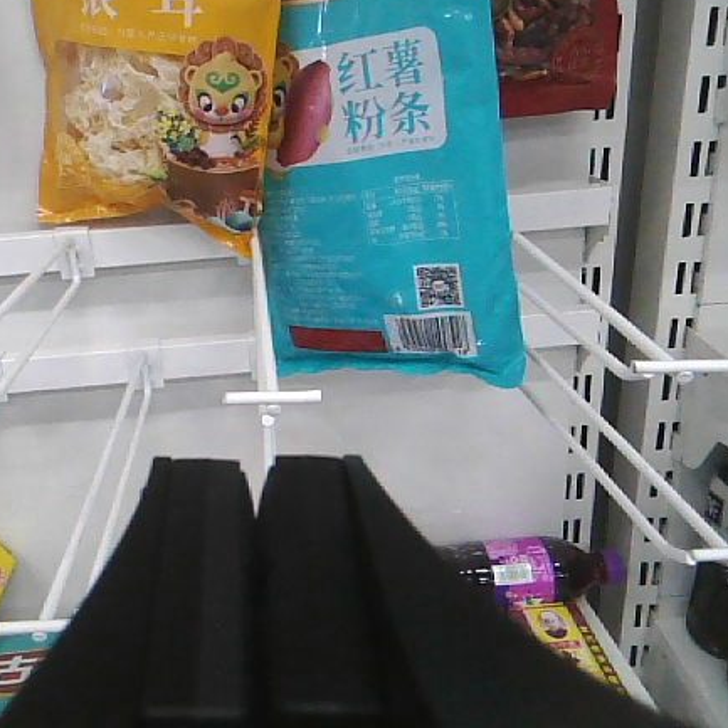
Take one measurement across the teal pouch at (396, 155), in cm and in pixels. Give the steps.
Real span ~ 14.9 cm
Edges: (266, 168), (502, 145)
Span in the image = sqrt((502 - 266)**2 + (168 - 145)**2) = 237 px
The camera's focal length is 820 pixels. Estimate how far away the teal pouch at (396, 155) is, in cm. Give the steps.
Depth = focal length * real span / span in the image = 820 * 14.9 / 237 = 51.6 cm
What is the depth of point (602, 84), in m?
0.572
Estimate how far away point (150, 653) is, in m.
0.077
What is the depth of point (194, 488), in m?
0.109
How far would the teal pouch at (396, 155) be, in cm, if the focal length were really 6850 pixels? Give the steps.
Depth = focal length * real span / span in the image = 6850 * 14.9 / 237 = 430.7 cm
